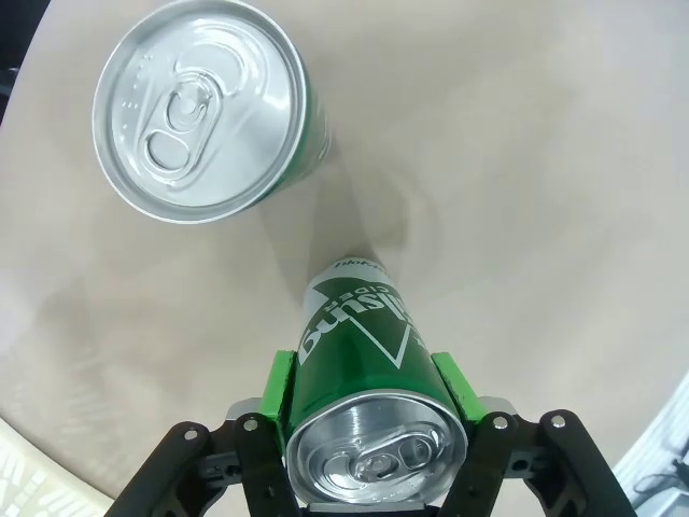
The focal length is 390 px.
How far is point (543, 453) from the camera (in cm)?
8.8
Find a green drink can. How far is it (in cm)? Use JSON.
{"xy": [377, 435], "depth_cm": 9.7}
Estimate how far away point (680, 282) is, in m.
0.225
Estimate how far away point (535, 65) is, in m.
0.187
